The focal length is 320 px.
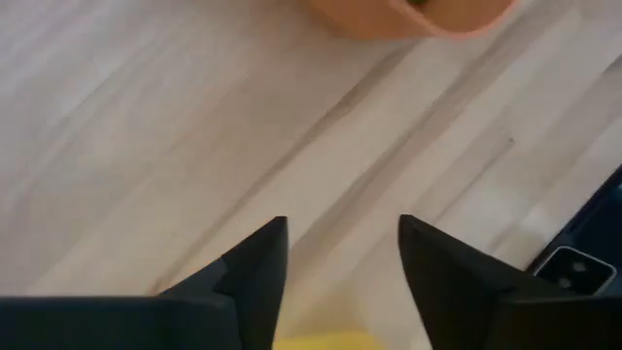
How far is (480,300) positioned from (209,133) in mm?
161

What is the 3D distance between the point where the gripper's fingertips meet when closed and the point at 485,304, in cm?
5.5

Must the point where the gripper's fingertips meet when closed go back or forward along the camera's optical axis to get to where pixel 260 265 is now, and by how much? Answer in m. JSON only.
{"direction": "back", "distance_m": 0.038}

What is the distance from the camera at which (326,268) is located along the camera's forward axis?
0.228 metres

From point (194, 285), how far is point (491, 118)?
9.97 inches

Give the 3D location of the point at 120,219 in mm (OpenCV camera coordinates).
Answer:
(-110, 23, 178)

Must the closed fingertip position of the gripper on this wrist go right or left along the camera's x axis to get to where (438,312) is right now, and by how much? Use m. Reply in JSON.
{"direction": "right", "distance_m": 0.021}

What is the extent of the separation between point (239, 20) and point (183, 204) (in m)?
0.110

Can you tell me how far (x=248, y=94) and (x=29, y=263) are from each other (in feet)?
0.496

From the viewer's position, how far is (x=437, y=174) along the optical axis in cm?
23.9

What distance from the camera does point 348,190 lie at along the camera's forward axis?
0.219 metres

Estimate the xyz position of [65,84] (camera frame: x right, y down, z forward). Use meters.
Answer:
(-0.124, -0.047, 0.156)

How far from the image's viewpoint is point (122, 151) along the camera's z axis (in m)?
0.171

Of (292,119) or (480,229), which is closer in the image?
(292,119)

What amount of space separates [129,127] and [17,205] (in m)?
0.068

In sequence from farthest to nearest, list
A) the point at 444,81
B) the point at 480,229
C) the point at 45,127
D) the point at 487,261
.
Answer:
the point at 480,229
the point at 444,81
the point at 45,127
the point at 487,261

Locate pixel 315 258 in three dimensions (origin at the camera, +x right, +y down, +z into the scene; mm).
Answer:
(1, 56, 223)

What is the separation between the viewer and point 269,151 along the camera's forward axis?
0.195 m

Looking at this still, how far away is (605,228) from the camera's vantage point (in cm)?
29.0

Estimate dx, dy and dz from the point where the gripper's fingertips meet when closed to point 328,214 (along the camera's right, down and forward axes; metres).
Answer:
(0.000, 0.006, 0.109)

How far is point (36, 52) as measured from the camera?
0.492ft

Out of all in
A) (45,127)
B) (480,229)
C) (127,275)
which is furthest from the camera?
(480,229)

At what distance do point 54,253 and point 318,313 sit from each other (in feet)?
0.558

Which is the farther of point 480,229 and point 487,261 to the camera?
point 480,229

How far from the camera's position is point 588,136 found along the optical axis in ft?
0.928

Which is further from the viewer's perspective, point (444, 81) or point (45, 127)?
point (444, 81)

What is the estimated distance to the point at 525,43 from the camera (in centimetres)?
23.8
